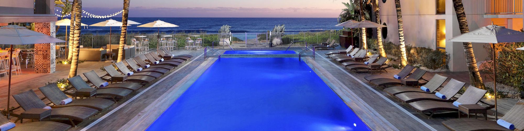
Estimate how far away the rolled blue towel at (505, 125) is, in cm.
591.4
